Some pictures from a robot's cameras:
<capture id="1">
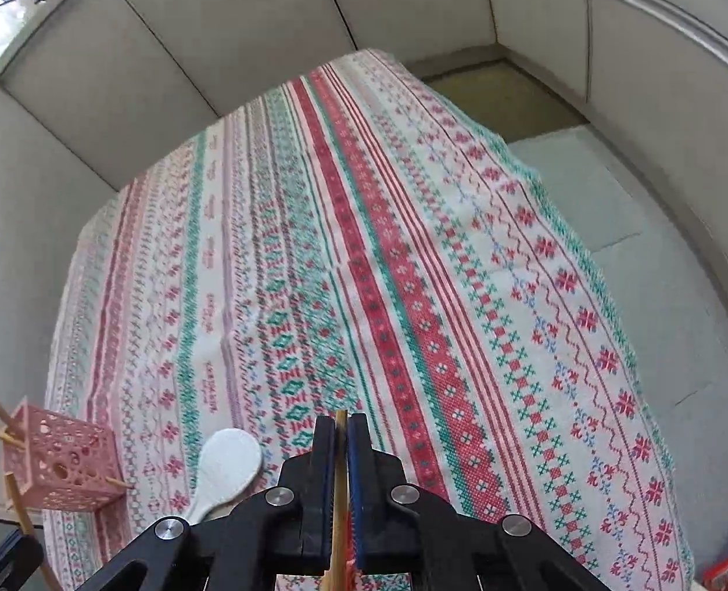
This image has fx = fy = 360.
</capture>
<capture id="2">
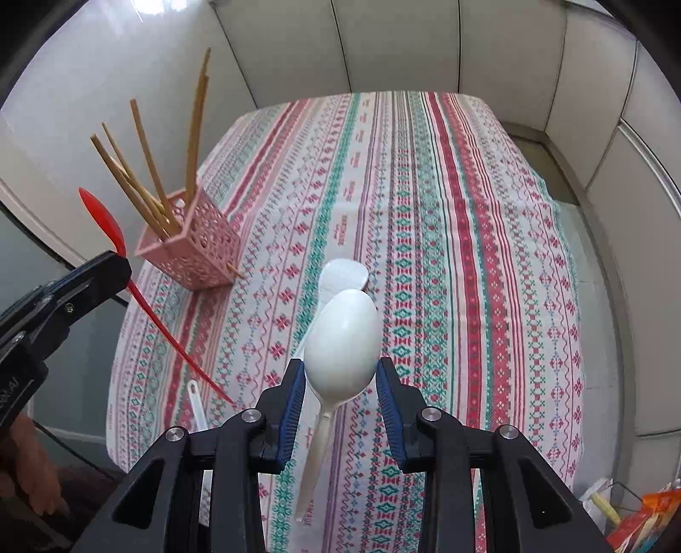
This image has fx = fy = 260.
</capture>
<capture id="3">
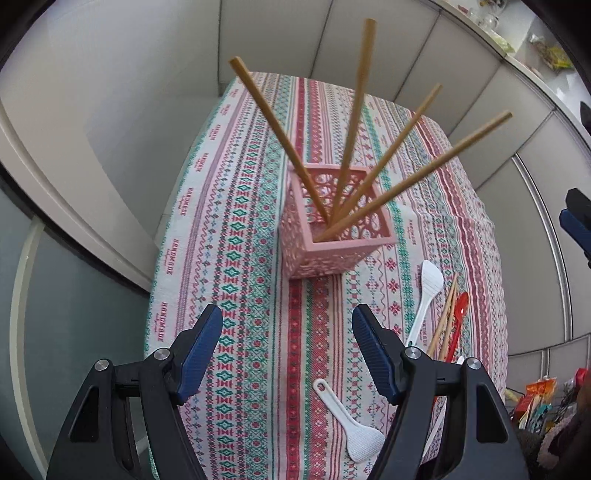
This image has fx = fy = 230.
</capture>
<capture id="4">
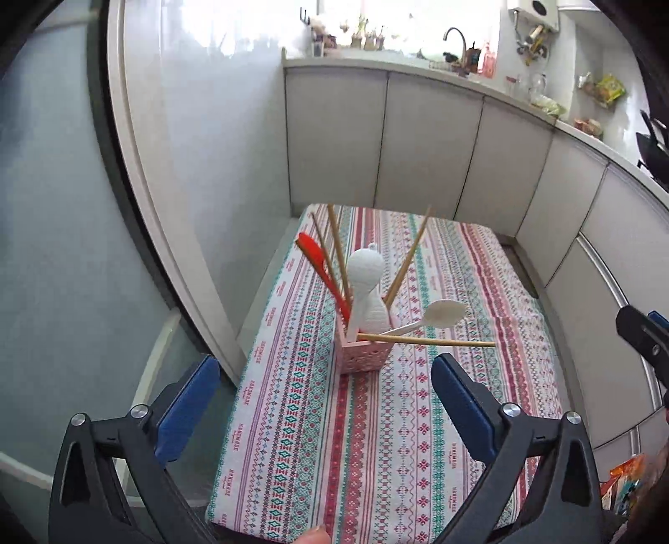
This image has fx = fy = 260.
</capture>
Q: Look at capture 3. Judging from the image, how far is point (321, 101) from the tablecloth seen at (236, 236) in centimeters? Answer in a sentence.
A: The actual distance between point (321, 101) and the tablecloth seen at (236, 236) is close to 36.5 cm.
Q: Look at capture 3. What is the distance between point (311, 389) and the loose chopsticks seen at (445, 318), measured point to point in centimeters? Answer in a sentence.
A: The straight-line distance between point (311, 389) and the loose chopsticks seen at (445, 318) is 21.6 cm.
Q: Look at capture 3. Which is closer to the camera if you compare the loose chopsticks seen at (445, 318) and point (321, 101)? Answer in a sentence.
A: Weighing the loose chopsticks seen at (445, 318) against point (321, 101) for camera distance, the nearer is the loose chopsticks seen at (445, 318).
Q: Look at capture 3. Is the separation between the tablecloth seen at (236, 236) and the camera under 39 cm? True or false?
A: true
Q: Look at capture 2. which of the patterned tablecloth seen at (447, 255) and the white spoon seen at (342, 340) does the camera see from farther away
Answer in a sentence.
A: Ranking the patterned tablecloth seen at (447, 255) and the white spoon seen at (342, 340) by depth, the farther comes out as the patterned tablecloth.
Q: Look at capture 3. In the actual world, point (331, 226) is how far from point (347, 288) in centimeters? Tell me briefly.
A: The straight-line distance between point (331, 226) and point (347, 288) is 8.7 cm.
